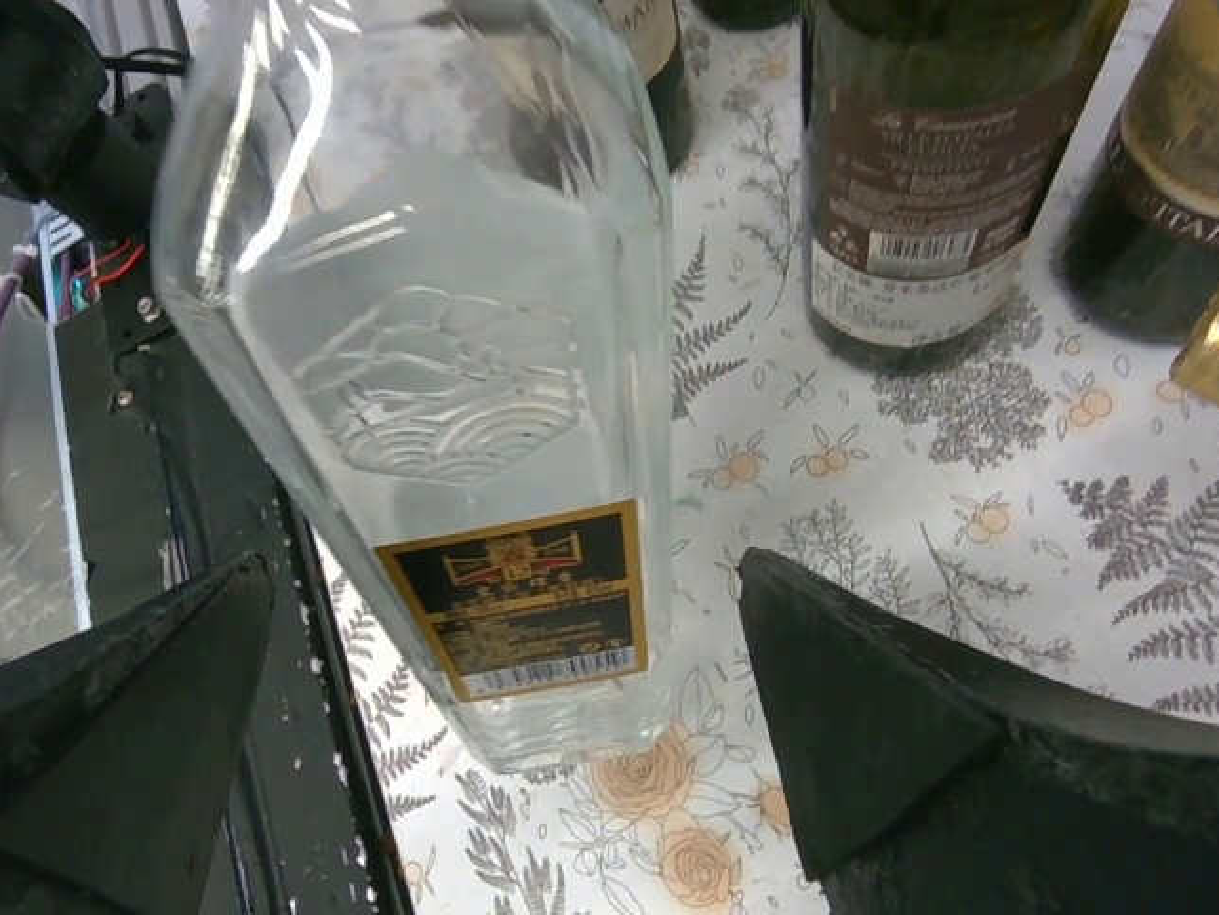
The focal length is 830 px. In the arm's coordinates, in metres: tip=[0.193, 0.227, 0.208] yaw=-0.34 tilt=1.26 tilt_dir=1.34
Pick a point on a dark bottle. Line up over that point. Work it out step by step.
Dark bottle: at (650, 42)
Going straight down, the gripper lands at: (504, 568)
Gap right in the picture ≈ 0.023 m
Gap up in the picture ≈ 0.241 m
Picture right, in the arm's axes = (cos(yaw), sin(yaw)) = (cos(-0.34), sin(-0.34)) = (0.943, -0.333)
Picture up, in the arm's axes = (-sin(yaw), cos(yaw)) = (0.333, 0.943)
Move = gap right × picture right + gap up × picture up = 0.023 × (0.943, -0.333) + 0.241 × (0.333, 0.943) = (0.102, 0.220) m
Target = tip + move = (0.193, 0.227) + (0.102, 0.220) = (0.295, 0.447) m
Length of the move = √(0.102² + 0.220²) = 0.242 m
Lined up before the move (within 0.02 m)? 0.242 ≥ 0.02, so no
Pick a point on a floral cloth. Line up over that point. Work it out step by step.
Floral cloth: at (1025, 494)
Going straight down, the gripper lands at: (504, 568)
Gap right in the picture ≈ 0.138 m
Gap up in the picture ≈ 0.065 m
Picture right, in the arm's axes = (cos(yaw), sin(yaw)) = (cos(-0.34), sin(-0.34)) = (0.943, -0.333)
Picture up, in the arm's axes = (-sin(yaw), cos(yaw)) = (0.333, 0.943)
Move = gap right × picture right + gap up × picture up = 0.138 × (0.943, -0.333) + 0.065 × (0.333, 0.943) = (0.152, 0.015) m
Target = tip + move = (0.193, 0.227) + (0.152, 0.015) = (0.345, 0.242) m
Length of the move = √(0.152² + 0.015²) = 0.153 m
Lined up before the move (within 0.02 m)? 0.153 ≥ 0.02, so no
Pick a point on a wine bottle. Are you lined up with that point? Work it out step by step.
Wine bottle: at (1193, 208)
Going straight down, the gripper lands at: (504, 568)
Gap right in the picture ≈ 0.176 m
Gap up in the picture ≈ 0.122 m
Picture right, in the arm's axes = (cos(yaw), sin(yaw)) = (cos(-0.34), sin(-0.34)) = (0.943, -0.333)
Picture up, in the arm's axes = (-sin(yaw), cos(yaw)) = (0.333, 0.943)
Move = gap right × picture right + gap up × picture up = 0.176 × (0.943, -0.333) + 0.122 × (0.333, 0.943) = (0.207, 0.056) m
Target = tip + move = (0.193, 0.227) + (0.207, 0.056) = (0.400, 0.283) m
Length of the move = √(0.207² + 0.056²) = 0.214 m
Lined up (within 0.02 m)? 0.214 ≥ 0.02, so no
